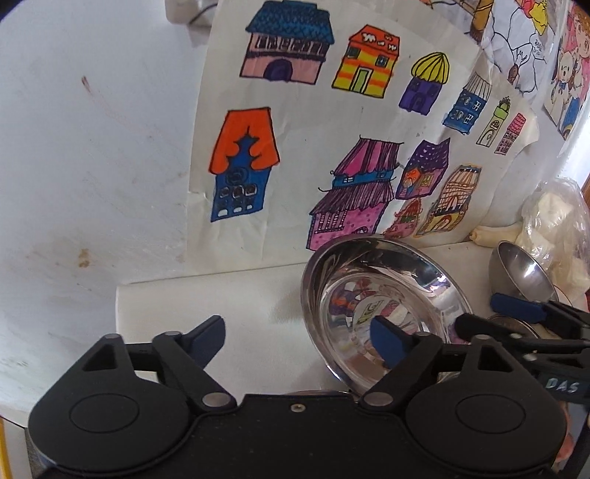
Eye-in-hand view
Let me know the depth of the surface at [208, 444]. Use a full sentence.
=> The range from the camera to the surface at [208, 444] is 4.5 centimetres.
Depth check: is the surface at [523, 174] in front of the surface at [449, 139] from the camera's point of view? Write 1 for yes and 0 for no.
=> 0
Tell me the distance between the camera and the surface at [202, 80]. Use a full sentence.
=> In this image, the depth of the surface at [202, 80] is roughly 11.4 centimetres.
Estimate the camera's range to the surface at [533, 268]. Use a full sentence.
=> The estimated depth of the surface at [533, 268] from the camera is 27.8 centimetres.
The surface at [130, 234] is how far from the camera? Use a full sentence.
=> The surface at [130, 234] has a depth from the camera of 16.3 centimetres.
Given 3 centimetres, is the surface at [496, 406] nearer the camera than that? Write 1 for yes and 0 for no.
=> 0
